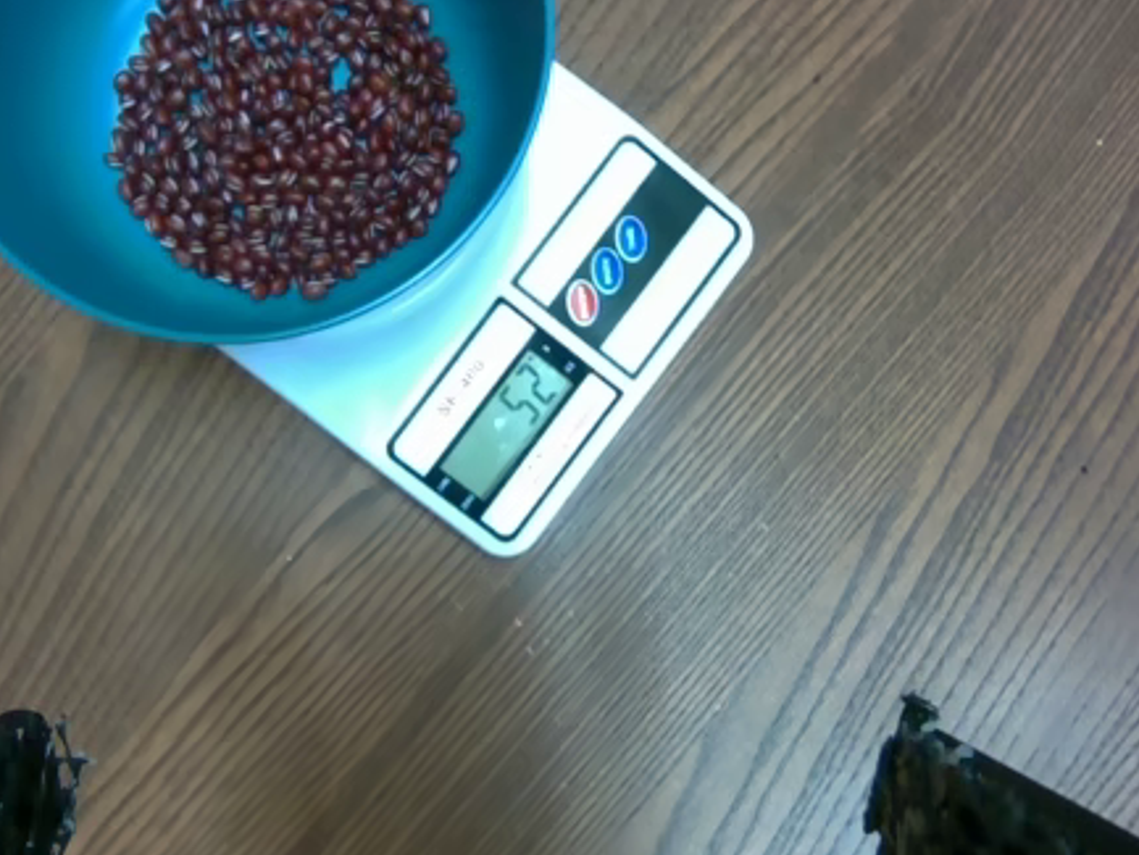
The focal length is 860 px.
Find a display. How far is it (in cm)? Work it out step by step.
Location: (524, 403)
Edge pixels: (461, 485), (551, 369)
Span in the image = √((551 - 461)² + (485 - 369)²) = 147 px
Physical span ≈ 5.2 cm
Depth = focal length · physical span / span in the image = 860 · 5.2 / 147 = 30.4 cm
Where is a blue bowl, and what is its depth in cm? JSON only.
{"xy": [17, 48], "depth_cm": 25.2}
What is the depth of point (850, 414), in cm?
31.9
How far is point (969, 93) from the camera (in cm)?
32.3
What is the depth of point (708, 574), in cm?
31.6
